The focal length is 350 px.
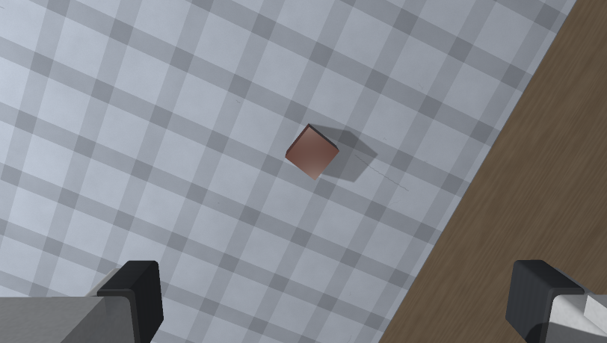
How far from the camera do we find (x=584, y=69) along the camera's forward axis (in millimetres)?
1053

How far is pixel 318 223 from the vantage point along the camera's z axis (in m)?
0.347

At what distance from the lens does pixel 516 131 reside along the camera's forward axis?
109.6 cm

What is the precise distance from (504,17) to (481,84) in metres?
0.059

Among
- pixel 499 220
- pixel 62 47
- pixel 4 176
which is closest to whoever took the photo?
pixel 62 47

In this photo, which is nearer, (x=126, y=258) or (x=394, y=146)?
(x=394, y=146)

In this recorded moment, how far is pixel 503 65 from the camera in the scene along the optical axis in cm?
31.2

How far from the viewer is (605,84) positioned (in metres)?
1.063

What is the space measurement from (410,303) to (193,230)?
1.093m

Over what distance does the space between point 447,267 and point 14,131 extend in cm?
122.6

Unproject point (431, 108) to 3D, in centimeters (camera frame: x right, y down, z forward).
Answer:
(11.9, -5.8, 32.1)

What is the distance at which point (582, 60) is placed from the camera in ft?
3.434

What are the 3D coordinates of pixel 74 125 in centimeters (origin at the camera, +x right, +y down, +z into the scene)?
(-21.3, -4.2, 32.5)

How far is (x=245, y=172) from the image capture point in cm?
33.5

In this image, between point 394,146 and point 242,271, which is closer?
point 394,146

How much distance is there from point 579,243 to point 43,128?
4.909 ft

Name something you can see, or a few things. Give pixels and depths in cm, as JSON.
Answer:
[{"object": "block", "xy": [312, 152], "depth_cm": 29.6}]

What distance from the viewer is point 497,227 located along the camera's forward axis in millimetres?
1170
